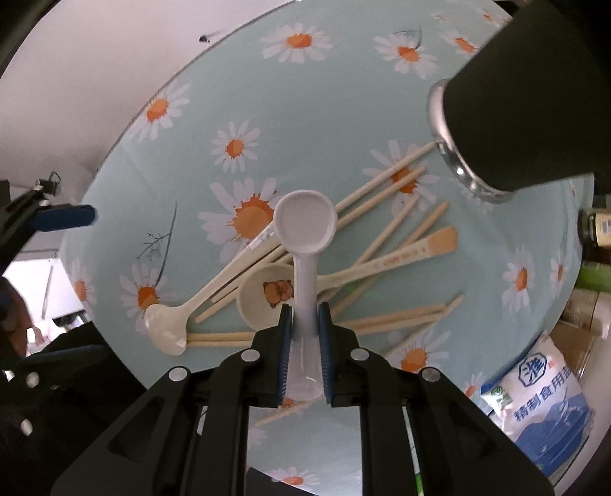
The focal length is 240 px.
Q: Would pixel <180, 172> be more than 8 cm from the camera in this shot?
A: Yep.
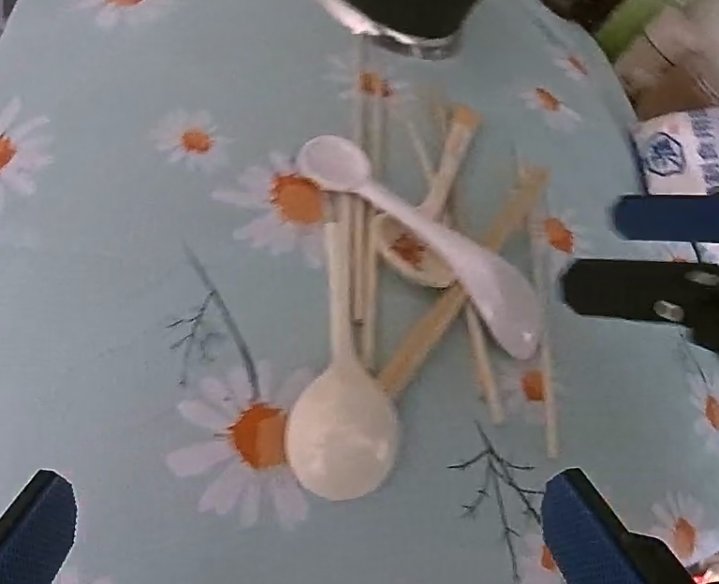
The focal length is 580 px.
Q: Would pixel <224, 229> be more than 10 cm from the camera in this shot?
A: Yep.
